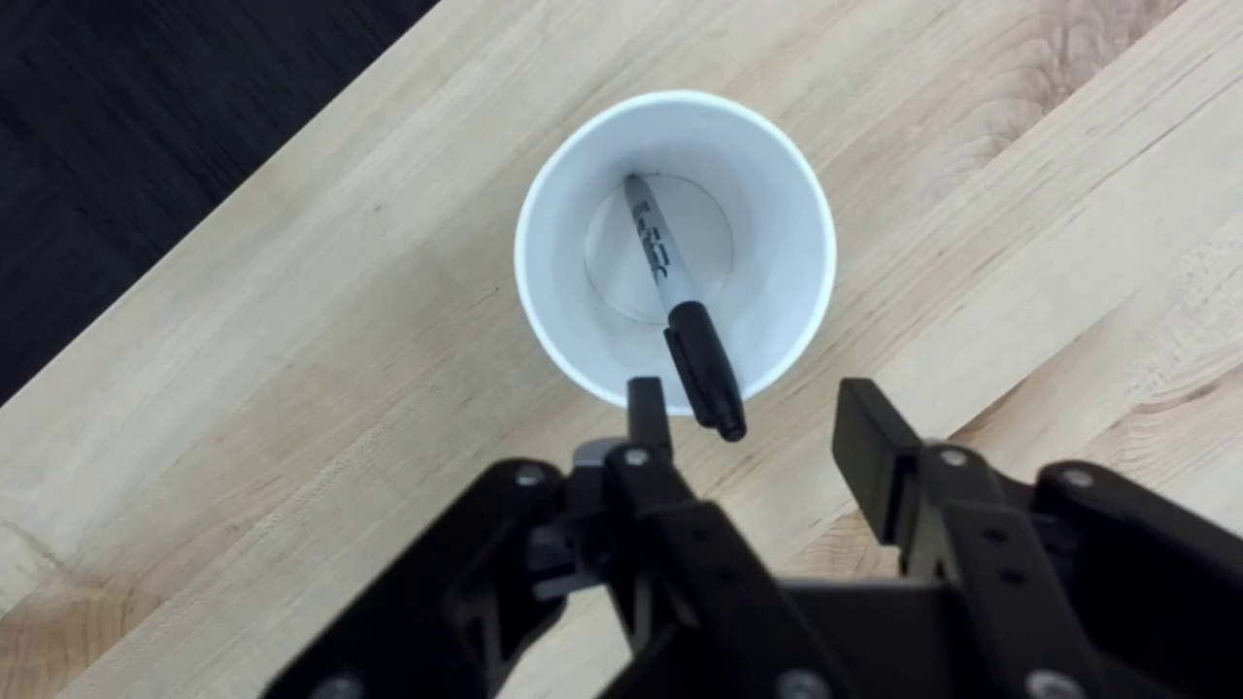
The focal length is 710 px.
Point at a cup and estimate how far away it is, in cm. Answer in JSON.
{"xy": [726, 173], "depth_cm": 25.2}
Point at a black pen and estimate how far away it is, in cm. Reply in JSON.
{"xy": [701, 360], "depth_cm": 19.7}
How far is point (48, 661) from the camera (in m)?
0.330
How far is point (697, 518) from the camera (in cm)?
10.0
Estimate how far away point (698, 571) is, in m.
0.089
